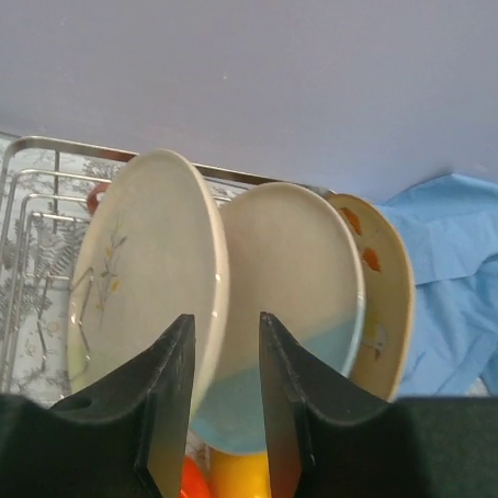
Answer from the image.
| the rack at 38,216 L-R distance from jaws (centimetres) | 19.0 to the left |
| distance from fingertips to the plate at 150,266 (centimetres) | 14.8 |
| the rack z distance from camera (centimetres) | 42.5 |
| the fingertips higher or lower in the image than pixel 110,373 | higher |
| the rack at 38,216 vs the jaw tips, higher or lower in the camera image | higher |
